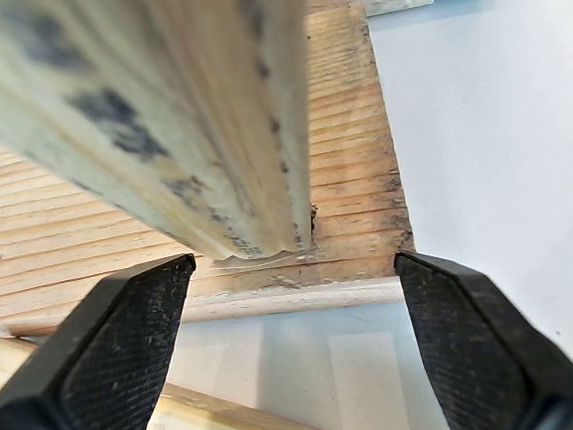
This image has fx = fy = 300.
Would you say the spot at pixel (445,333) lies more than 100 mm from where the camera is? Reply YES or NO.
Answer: NO.
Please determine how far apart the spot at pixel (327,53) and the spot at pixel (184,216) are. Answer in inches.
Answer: 4.9
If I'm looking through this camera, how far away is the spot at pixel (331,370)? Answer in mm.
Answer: 117
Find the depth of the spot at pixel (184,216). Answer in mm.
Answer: 81
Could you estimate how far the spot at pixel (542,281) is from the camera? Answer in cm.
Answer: 11.7
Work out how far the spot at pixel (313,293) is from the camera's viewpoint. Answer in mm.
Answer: 102
